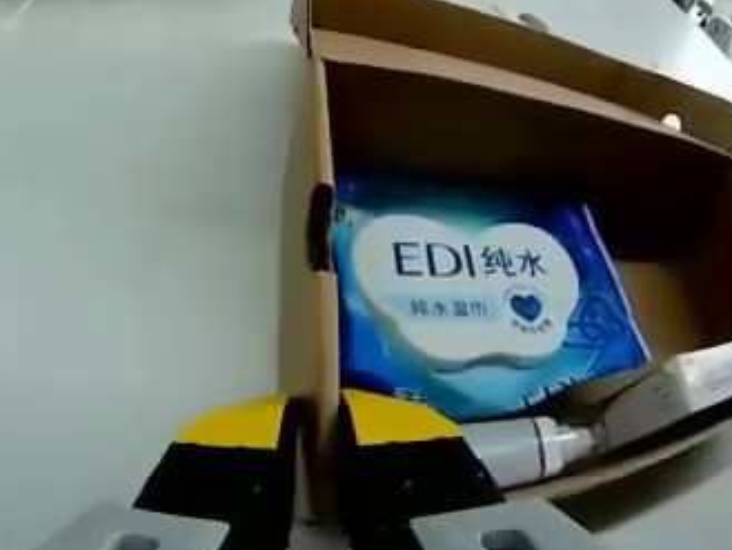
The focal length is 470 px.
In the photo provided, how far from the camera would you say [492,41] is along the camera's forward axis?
12.35 inches

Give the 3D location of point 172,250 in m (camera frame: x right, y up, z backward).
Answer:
(-0.090, 0.009, -0.206)

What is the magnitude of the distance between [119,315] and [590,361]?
20.7 cm

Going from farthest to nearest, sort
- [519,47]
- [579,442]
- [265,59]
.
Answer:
[519,47] > [265,59] > [579,442]

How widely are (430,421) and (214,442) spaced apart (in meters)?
0.046

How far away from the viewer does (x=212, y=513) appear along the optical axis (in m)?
0.070

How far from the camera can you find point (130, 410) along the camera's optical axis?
0.167 meters

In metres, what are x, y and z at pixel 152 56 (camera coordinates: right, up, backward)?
(-0.143, 0.143, -0.266)

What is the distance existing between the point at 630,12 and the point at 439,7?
0.587 m

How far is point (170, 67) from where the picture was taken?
264 mm

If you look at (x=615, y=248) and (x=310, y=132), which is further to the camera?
(x=615, y=248)

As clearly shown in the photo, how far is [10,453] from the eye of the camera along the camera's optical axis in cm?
13.9

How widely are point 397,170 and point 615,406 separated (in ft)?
0.509

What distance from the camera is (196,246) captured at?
21.1 cm

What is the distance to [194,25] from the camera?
294 millimetres

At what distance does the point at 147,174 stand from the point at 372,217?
12.0cm

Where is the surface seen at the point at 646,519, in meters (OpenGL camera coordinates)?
(0.155, -0.142, -0.199)

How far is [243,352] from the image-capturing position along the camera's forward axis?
0.636 ft

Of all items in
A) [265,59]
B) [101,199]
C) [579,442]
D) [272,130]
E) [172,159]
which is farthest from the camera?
[265,59]

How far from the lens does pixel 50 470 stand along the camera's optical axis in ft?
0.469

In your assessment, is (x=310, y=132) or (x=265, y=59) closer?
(x=310, y=132)

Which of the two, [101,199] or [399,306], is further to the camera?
[101,199]

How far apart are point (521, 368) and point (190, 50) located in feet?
0.927
